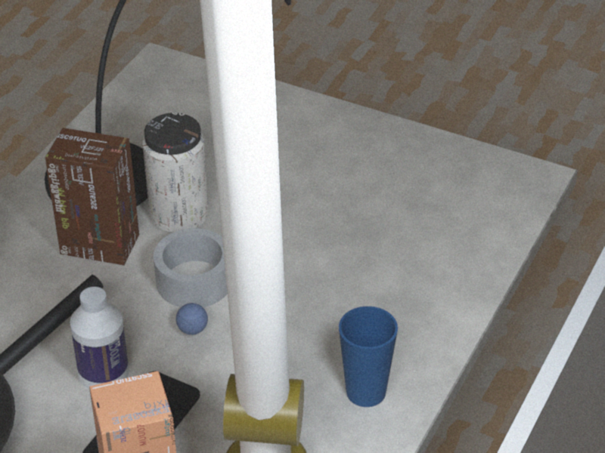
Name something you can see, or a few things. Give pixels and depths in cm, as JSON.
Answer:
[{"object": "cup", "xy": [367, 353], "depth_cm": 172.8}]

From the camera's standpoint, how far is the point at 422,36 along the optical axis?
3844 mm

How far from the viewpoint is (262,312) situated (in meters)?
1.469

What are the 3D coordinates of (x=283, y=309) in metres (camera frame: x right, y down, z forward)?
(-0.018, 0.082, 1.500)

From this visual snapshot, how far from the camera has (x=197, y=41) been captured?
151.01 inches

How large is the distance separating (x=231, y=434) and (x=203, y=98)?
754 mm

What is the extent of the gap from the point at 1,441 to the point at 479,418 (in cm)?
136.6

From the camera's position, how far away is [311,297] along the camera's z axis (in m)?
1.942

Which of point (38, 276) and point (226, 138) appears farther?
point (38, 276)

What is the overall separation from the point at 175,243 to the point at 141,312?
102 mm

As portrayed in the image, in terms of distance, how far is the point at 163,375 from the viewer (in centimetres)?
183.3

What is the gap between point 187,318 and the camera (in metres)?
1.867

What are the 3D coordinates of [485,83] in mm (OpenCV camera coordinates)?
(445, -348, 3697)

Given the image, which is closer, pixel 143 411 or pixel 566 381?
pixel 143 411

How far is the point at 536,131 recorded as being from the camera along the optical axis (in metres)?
3.558

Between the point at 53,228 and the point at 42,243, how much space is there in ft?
0.103

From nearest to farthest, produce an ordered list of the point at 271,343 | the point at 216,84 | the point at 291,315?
the point at 216,84 < the point at 271,343 < the point at 291,315

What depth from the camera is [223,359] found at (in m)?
1.863
